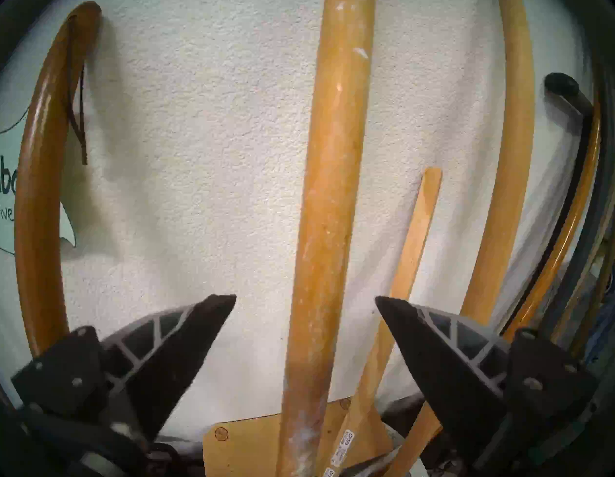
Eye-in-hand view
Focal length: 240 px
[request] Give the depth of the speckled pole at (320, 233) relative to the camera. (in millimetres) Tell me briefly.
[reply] The speckled pole at (320, 233) has a depth from the camera of 92 mm.
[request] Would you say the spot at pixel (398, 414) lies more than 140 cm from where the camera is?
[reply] No
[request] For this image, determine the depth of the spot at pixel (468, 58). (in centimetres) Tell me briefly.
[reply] Relative to the camera, the spot at pixel (468, 58) sits at a depth of 21.2 cm.
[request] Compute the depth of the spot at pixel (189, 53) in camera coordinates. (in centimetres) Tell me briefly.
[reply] Seen from the camera, the spot at pixel (189, 53) lies at a depth of 15.4 cm.
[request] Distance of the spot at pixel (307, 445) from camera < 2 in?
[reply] No
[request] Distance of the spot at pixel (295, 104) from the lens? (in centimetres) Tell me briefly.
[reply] From the viewpoint of this photo, the spot at pixel (295, 104) is 19.6 cm away.
